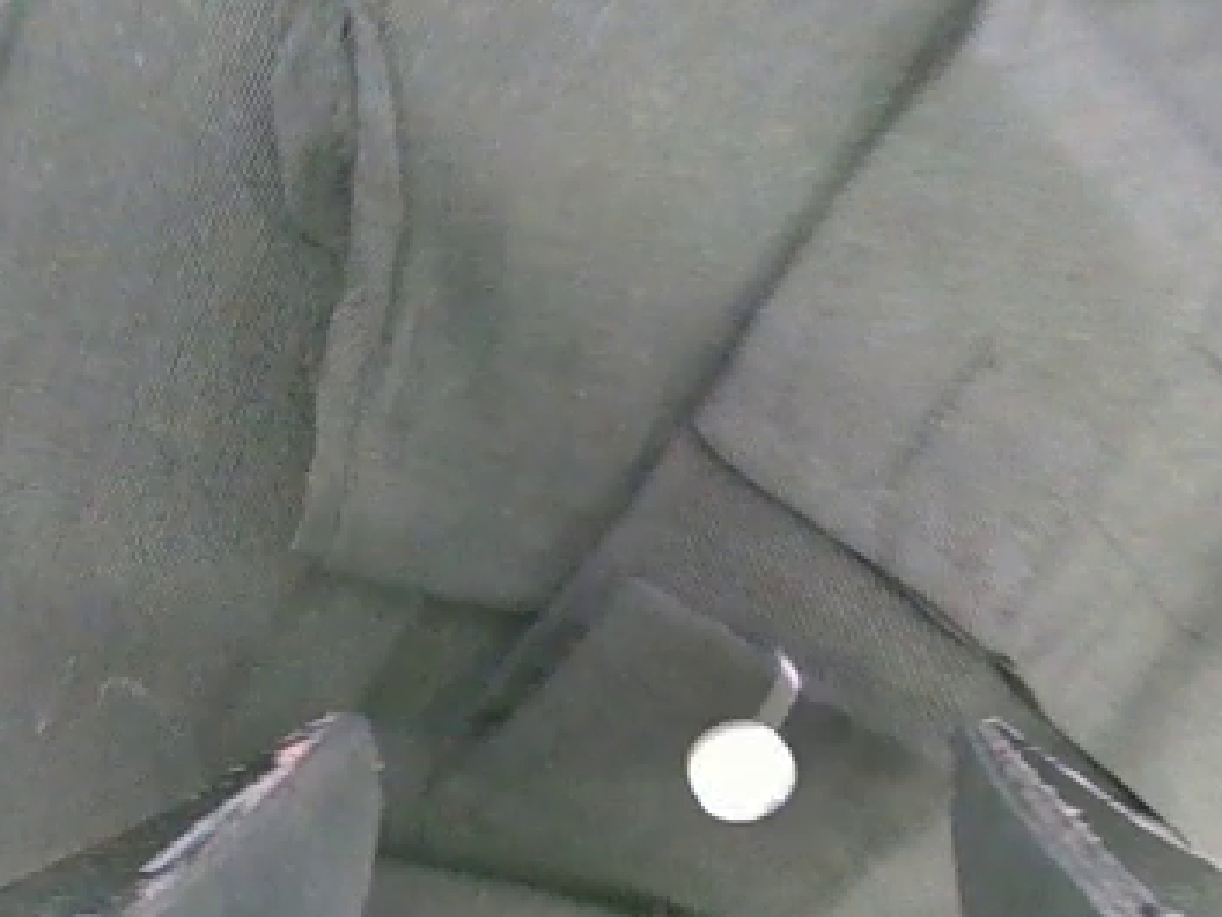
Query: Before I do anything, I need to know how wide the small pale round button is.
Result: around 0.013m
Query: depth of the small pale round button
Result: around 0.174m
